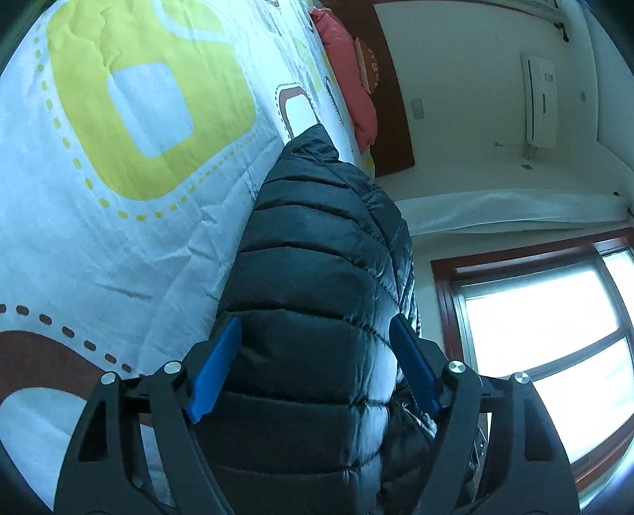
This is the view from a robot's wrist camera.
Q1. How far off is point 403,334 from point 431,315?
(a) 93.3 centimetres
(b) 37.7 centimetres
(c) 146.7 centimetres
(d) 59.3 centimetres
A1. a

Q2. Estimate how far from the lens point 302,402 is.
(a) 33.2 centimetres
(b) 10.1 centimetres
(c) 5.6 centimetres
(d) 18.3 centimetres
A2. b

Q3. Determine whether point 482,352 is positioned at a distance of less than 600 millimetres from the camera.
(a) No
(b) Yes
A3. a

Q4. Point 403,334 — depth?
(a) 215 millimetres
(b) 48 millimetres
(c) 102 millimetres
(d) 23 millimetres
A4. c

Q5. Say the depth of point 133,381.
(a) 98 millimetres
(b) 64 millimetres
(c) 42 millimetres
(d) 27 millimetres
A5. b

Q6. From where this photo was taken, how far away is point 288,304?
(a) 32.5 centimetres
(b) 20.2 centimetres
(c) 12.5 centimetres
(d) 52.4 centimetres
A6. c

